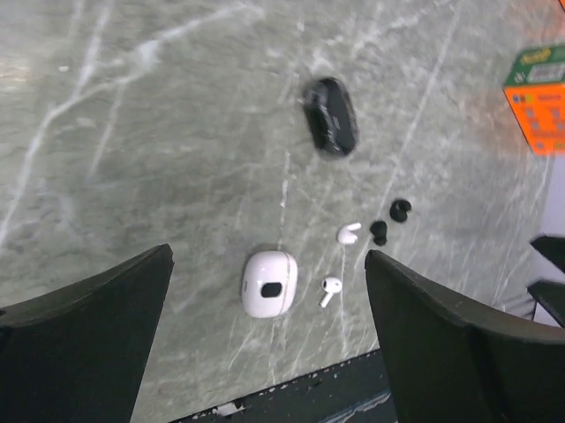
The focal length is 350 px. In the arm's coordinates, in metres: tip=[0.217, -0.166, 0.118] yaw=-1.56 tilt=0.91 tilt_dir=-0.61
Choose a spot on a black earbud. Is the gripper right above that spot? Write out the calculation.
Black earbud: at (401, 206)
Where the gripper would land: (177, 214)
Offset right in the image ~ 0.241 m
Offset up in the image ~ -0.015 m (measured parallel to the ground, though from here the point appears above the landing spot)
Image right, in the arm's axes = (cos(yaw), sin(yaw)) = (cos(-1.56), sin(-1.56)) = (0.011, -1.000)
Image up, in the arm's axes = (-sin(yaw), cos(yaw)) = (1.000, 0.011)
Move = offset right * image right + offset up * image up = 0.241 * (0.011, -1.000) + (-0.015) * (1.000, 0.011) = (-0.012, -0.241) m
Target = tip + move = (0.217, -0.166) + (-0.012, -0.241) = (0.205, -0.407) m
Distance to move = sqrt((-0.012)**2 + (-0.241)**2) = 0.241 m
Lined up (within 0.02 m)? 0.241 >= 0.02, so no
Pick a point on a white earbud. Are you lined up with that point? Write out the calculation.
White earbud: at (332, 285)
Where the gripper would land: (177, 214)
Offset right in the image ~ 0.140 m
Offset up in the image ~ -0.081 m
Image right, in the arm's axes = (cos(yaw), sin(yaw)) = (cos(-1.56), sin(-1.56)) = (0.011, -1.000)
Image up, in the arm's axes = (-sin(yaw), cos(yaw)) = (1.000, 0.011)
Move = offset right * image right + offset up * image up = 0.140 * (0.011, -1.000) + (-0.081) * (1.000, 0.011) = (-0.079, -0.141) m
Target = tip + move = (0.217, -0.166) + (-0.079, -0.141) = (0.138, -0.307) m
Distance to move = sqrt((-0.079)**2 + (-0.141)**2) = 0.162 m
Lined up (within 0.02 m)? 0.162 >= 0.02, so no
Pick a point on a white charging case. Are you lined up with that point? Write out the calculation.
White charging case: at (271, 270)
Where the gripper would land: (177, 214)
Offset right in the image ~ 0.063 m
Offset up in the image ~ -0.047 m
Image right, in the arm's axes = (cos(yaw), sin(yaw)) = (cos(-1.56), sin(-1.56)) = (0.011, -1.000)
Image up, in the arm's axes = (-sin(yaw), cos(yaw)) = (1.000, 0.011)
Move = offset right * image right + offset up * image up = 0.063 * (0.011, -1.000) + (-0.047) * (1.000, 0.011) = (-0.046, -0.064) m
Target = tip + move = (0.217, -0.166) + (-0.046, -0.064) = (0.171, -0.230) m
Distance to move = sqrt((-0.046)**2 + (-0.064)**2) = 0.079 m
Lined up (within 0.02 m)? 0.079 >= 0.02, so no
